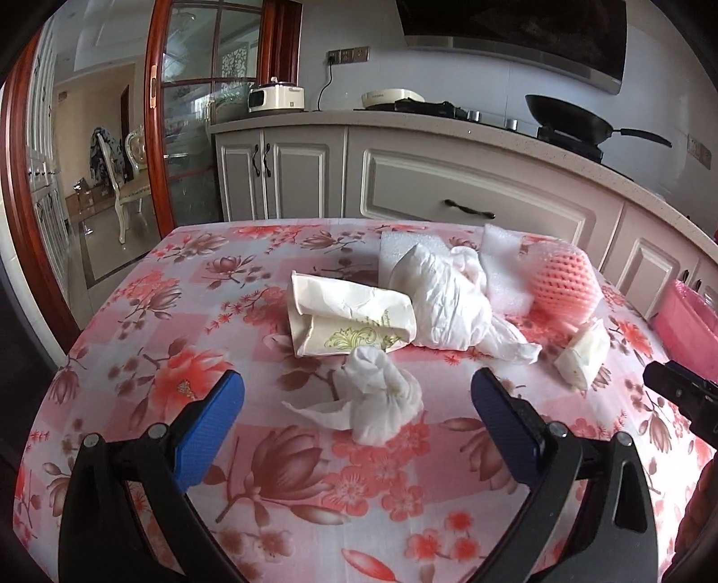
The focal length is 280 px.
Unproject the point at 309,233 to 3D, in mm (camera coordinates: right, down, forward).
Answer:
(-71, -91, 400)

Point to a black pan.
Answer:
(570, 120)

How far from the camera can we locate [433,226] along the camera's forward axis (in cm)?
45.8

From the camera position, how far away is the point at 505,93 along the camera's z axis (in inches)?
30.21

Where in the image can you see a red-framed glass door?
(193, 125)

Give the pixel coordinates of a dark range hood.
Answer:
(515,32)

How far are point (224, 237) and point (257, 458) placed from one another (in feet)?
1.121

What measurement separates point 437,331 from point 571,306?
16.2cm

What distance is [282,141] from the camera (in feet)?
2.677

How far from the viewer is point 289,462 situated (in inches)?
5.48

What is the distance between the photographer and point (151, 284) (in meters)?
0.278

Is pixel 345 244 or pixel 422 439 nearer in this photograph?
pixel 422 439

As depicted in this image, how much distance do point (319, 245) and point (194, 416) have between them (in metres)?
0.313

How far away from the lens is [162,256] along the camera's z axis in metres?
0.334

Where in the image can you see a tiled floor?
(112, 255)

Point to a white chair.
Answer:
(130,179)

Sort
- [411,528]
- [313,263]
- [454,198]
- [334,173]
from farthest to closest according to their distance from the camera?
[334,173], [454,198], [313,263], [411,528]

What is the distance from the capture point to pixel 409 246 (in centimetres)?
26.4

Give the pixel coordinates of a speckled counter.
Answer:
(404,120)

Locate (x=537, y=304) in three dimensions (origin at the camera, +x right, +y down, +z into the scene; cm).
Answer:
(19.6, 1.1, 25.7)

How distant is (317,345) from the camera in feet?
0.679

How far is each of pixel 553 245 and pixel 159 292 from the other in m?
0.451
